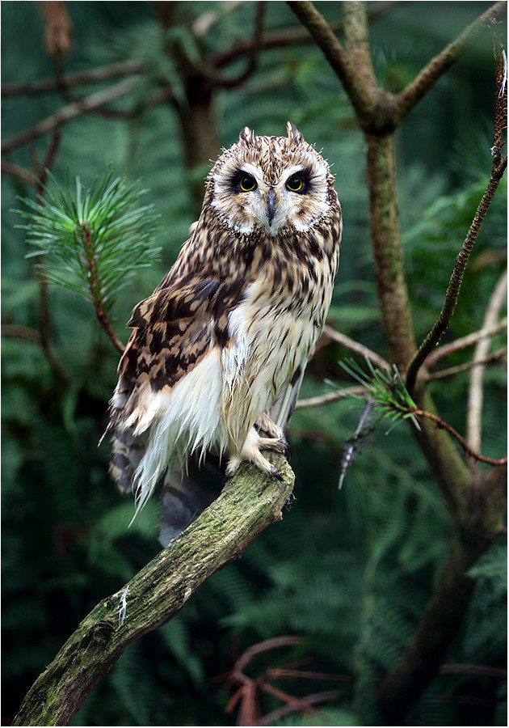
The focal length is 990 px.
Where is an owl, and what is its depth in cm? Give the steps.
Position in the image: (229, 319)
Edges: (139, 507), (304, 141)
Size in the image = sqrt((304 - 139)**2 + (507 - 141)**2) = 401 px
Real size ~ 30.0 cm
Depth = focal length * real size / size in the image = 990 * 30.0 / 401 = 74.1 cm
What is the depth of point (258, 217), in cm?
70.6
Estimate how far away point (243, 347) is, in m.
0.735
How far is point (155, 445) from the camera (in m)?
0.758
